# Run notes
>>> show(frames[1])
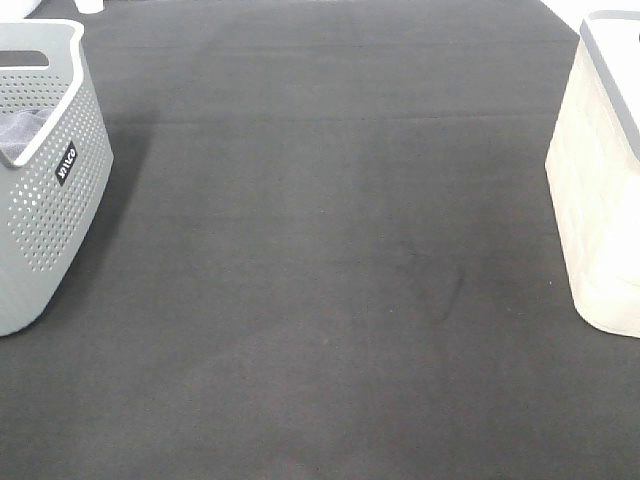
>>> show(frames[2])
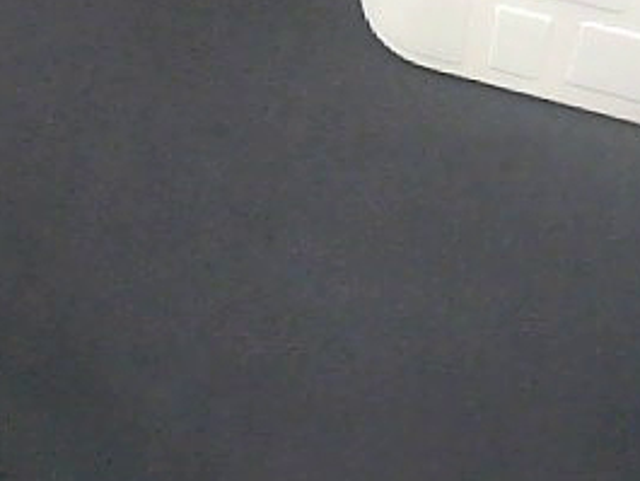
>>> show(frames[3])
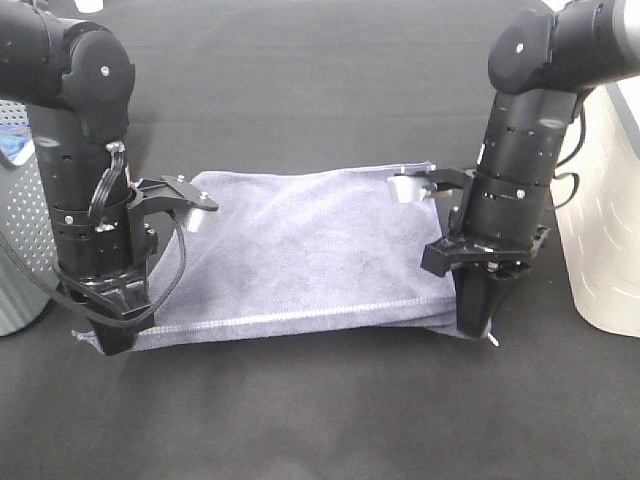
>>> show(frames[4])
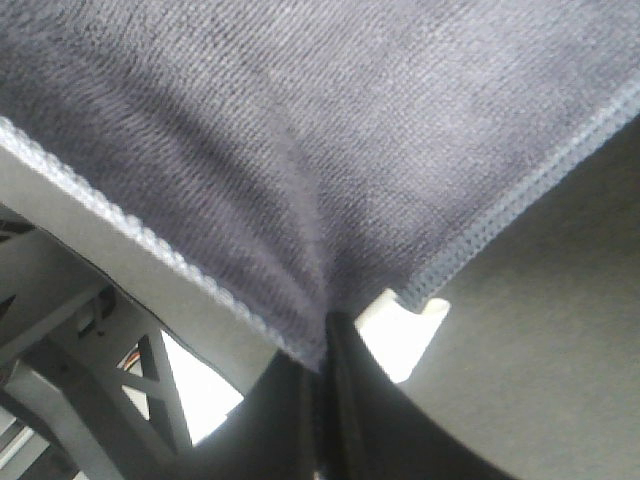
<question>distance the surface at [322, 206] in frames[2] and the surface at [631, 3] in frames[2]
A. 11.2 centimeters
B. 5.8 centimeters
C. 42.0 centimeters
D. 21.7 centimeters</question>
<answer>A. 11.2 centimeters</answer>
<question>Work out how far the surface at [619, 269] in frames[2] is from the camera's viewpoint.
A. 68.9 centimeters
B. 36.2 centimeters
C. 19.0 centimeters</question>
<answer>B. 36.2 centimeters</answer>
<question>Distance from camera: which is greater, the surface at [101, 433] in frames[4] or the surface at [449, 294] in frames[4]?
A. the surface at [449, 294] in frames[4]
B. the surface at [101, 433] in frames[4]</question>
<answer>B. the surface at [101, 433] in frames[4]</answer>
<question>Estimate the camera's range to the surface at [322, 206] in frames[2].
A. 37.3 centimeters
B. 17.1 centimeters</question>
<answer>A. 37.3 centimeters</answer>
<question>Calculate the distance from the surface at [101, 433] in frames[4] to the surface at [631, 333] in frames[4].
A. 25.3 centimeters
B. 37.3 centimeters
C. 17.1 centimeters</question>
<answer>B. 37.3 centimeters</answer>
